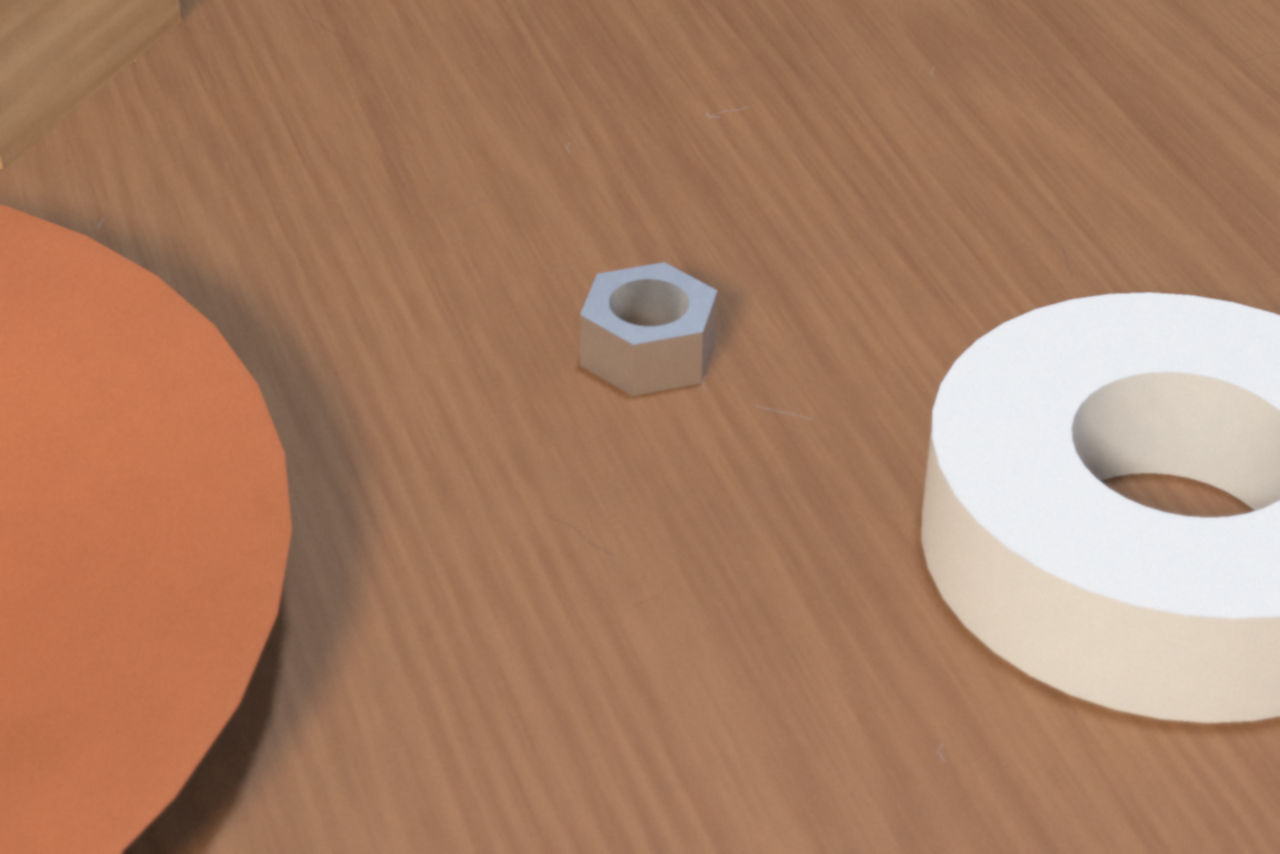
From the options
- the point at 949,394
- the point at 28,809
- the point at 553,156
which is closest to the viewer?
the point at 28,809

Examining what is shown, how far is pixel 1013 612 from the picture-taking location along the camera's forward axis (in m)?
0.32

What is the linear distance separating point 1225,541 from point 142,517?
0.15 m

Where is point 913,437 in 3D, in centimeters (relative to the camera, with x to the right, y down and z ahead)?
(4.1, 0.2, 36.2)

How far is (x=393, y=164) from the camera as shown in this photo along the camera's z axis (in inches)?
16.52

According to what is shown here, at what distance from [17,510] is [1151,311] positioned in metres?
0.17

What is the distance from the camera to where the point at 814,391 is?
37.0 centimetres

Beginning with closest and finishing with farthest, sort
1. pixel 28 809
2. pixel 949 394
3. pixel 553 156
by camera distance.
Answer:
pixel 28 809 → pixel 949 394 → pixel 553 156

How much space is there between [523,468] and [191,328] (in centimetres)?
5.3

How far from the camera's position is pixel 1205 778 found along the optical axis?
0.31 metres

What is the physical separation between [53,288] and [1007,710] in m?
0.16

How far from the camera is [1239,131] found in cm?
43.0

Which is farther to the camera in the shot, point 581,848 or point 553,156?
point 553,156

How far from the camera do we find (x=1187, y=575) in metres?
0.31

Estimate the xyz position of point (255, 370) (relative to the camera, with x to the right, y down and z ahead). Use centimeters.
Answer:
(-6.0, -0.9, 37.3)

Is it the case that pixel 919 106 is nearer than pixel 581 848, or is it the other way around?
pixel 581 848

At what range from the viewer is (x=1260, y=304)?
38.9 centimetres

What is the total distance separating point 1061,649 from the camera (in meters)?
0.32

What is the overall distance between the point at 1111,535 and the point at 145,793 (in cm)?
12.8

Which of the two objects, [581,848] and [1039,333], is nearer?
[581,848]

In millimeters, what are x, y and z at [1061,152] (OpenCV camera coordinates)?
(75, -49, 424)

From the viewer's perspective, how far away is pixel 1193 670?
31.0 cm

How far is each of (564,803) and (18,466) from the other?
99 mm
